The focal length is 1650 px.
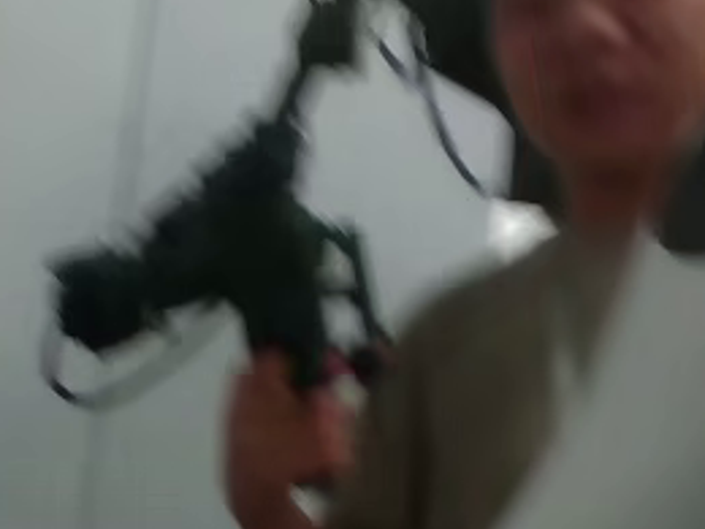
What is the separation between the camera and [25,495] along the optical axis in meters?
1.384

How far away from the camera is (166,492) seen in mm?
1451

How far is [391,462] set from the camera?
3.549ft

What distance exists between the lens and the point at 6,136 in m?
1.437

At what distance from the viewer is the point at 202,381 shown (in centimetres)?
148.8

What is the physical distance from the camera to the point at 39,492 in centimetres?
139.1

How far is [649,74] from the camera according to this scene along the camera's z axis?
0.933 metres

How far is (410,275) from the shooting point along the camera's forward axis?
1.612 metres

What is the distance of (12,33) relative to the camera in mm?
1460
